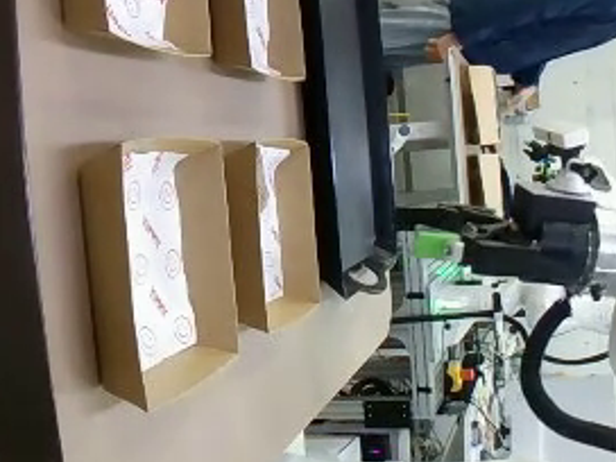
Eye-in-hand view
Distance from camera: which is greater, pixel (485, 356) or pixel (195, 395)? pixel (485, 356)
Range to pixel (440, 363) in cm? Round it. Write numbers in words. two hundred fifty-three centimetres
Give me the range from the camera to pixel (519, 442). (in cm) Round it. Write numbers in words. two hundred seventy-three centimetres
